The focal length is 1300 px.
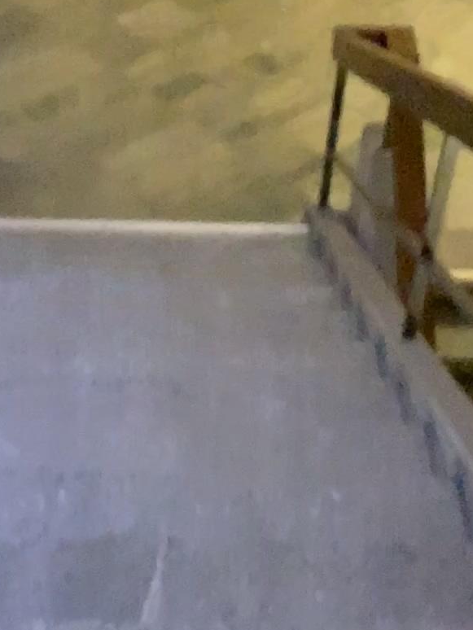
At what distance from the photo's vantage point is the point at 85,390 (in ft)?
11.2

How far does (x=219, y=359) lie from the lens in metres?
3.66

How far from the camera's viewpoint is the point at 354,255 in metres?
4.58

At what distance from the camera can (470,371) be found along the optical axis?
328 cm

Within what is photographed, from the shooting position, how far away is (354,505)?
286 cm

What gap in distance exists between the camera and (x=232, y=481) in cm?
295

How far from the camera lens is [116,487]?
2882mm

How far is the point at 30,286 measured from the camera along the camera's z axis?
4263 millimetres
